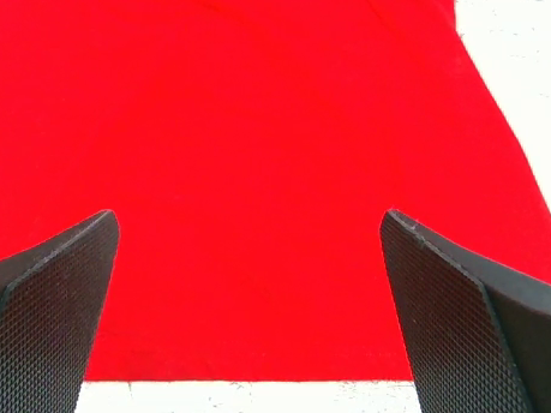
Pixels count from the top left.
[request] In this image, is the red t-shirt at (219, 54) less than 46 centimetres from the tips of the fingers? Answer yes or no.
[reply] Yes.
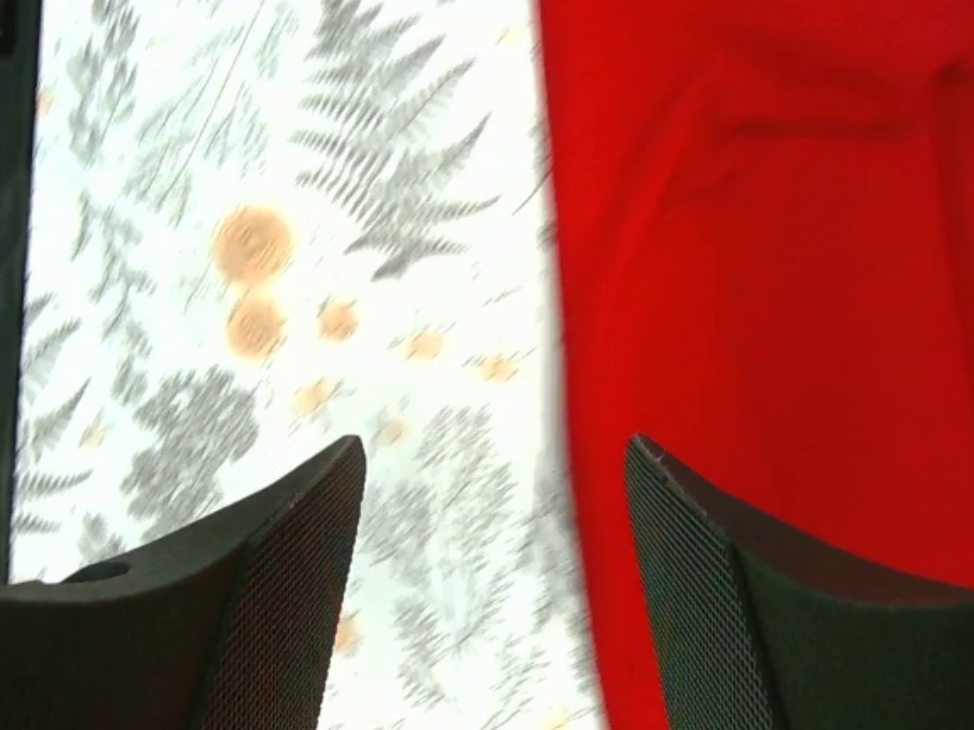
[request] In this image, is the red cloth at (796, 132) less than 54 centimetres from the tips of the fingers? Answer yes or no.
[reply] Yes.
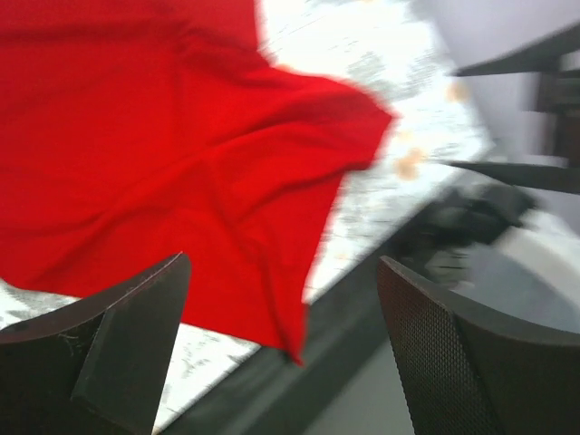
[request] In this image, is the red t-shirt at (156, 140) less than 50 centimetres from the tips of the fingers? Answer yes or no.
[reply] Yes.
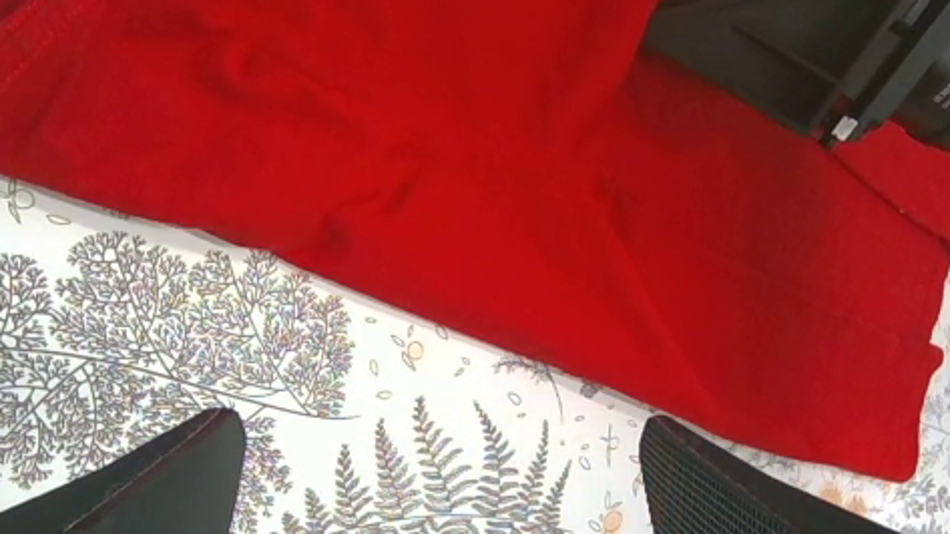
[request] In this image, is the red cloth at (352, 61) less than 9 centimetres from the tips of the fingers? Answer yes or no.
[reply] No.
